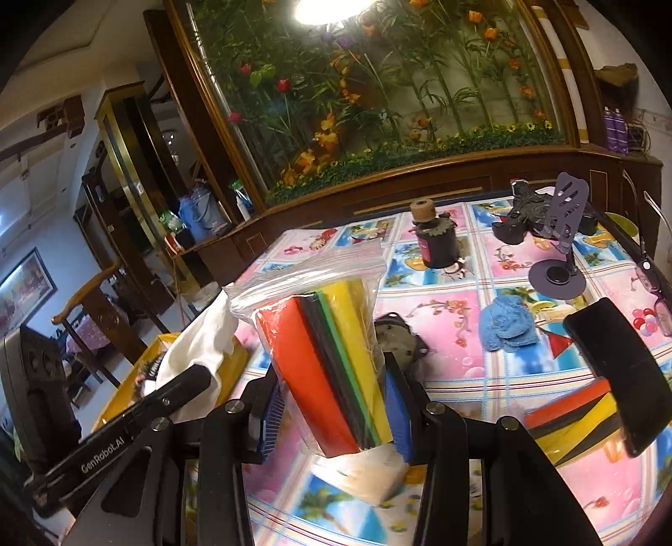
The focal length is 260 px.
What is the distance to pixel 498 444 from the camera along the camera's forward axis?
0.05 metres

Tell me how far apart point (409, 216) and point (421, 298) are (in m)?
0.29

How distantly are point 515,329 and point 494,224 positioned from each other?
0.773 ft

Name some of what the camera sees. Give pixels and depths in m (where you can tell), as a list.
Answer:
- black phone (618, 370)
- table (483, 403): 0.170 m
- dark bottle (437, 242): 0.323 m
- purple stand (541, 281): 0.237 m
- white cloth (198, 349): 0.163 m
- yellow box (126, 391): 0.328 m

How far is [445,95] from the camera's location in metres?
0.88

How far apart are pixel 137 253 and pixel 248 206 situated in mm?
2620

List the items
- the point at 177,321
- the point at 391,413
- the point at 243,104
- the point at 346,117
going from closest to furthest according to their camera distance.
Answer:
the point at 391,413 → the point at 346,117 → the point at 243,104 → the point at 177,321

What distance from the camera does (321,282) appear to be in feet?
0.33

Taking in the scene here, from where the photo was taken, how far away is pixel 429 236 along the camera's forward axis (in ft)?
1.06

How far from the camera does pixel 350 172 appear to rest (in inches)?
49.66

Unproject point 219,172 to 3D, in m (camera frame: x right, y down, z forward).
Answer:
(-0.764, -0.801, 1.504)

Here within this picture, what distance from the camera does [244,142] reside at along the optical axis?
1350 mm

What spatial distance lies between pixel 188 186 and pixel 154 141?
63.0 centimetres

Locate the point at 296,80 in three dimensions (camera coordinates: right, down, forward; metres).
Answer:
(-0.183, -1.095, 1.004)

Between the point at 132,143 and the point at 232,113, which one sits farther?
the point at 132,143

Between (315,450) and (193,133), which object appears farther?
(193,133)

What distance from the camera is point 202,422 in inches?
2.79

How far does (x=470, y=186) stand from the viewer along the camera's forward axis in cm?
101.7
